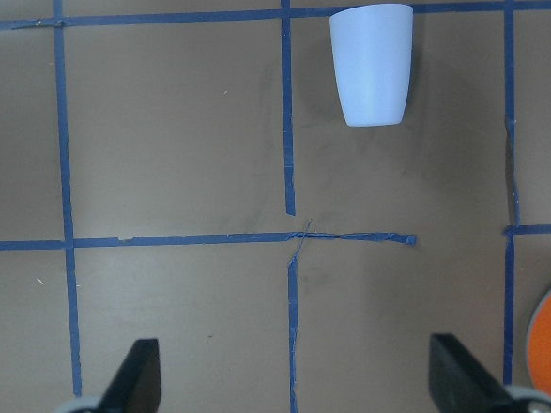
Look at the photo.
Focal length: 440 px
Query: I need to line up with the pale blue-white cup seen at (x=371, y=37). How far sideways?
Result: Should be 8.8 cm to the right.
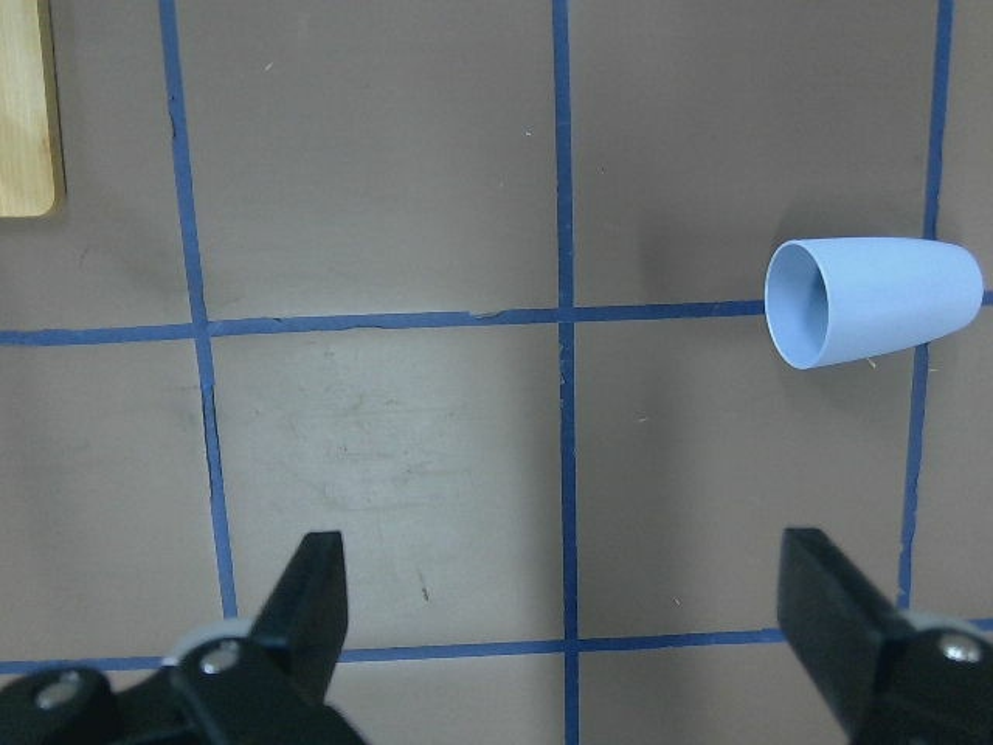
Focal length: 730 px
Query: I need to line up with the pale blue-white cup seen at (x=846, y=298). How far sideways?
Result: Should be 17.1 cm to the right.
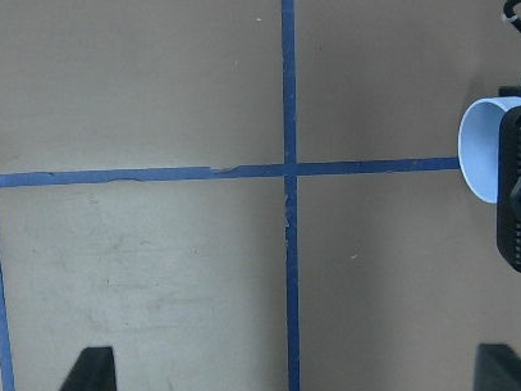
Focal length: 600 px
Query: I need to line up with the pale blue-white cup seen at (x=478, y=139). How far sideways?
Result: Should be 15.4 cm to the right.
